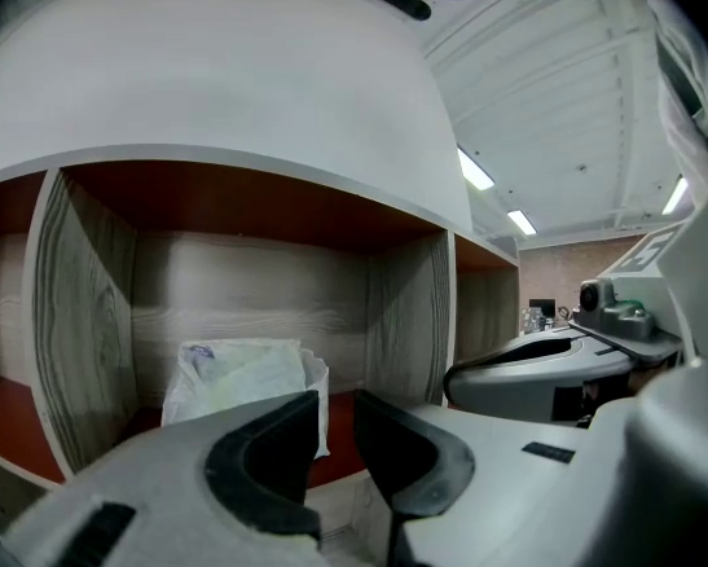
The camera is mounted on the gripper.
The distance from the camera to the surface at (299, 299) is 23 centimeters.
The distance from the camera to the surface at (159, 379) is 14 centimeters.
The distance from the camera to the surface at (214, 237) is 18 centimeters.
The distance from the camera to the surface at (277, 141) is 23 centimeters.
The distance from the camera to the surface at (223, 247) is 19 centimeters.
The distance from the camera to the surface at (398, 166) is 34 centimeters.
